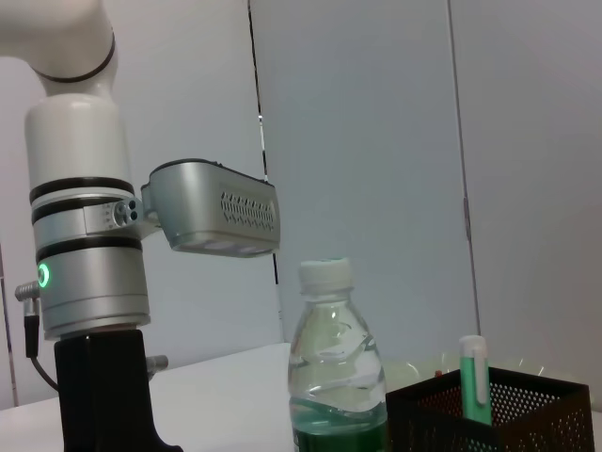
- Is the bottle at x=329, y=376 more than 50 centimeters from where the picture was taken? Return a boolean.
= false
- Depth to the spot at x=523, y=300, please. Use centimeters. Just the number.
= 60
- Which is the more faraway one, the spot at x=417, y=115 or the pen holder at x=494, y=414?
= spot at x=417, y=115
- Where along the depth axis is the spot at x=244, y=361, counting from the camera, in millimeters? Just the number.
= 864
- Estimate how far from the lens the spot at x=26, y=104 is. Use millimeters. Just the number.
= 794
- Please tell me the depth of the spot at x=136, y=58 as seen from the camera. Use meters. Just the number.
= 0.87
